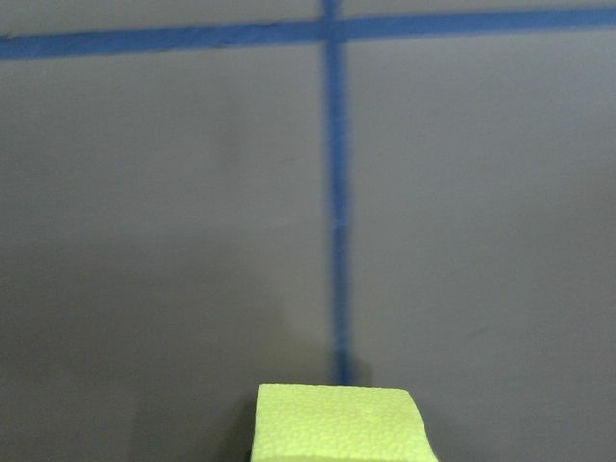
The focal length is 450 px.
1. Where along the depth axis is the spot at (x=593, y=254), counting from the camera?
Looking through the camera, the spot at (x=593, y=254) is about 20.7 centimetres away.
2. Give me the range from the camera to the spot at (x=89, y=223).
The distance from the camera to the spot at (x=89, y=223) comes out to 18.6 centimetres.
3. Please determine how far apart the spot at (x=564, y=173) and the spot at (x=249, y=171) are.
A string stretched from the spot at (x=564, y=173) to the spot at (x=249, y=171) would measure 14.4 centimetres.
4. Report the depth value at the spot at (x=249, y=171).
In this image, the depth of the spot at (x=249, y=171) is roughly 19.2 centimetres.
5. Estimate, in the real 3D scene, the distance from the spot at (x=42, y=18) to the spot at (x=89, y=223).
The vector from the spot at (x=42, y=18) to the spot at (x=89, y=223) has a length of 8.7 centimetres.
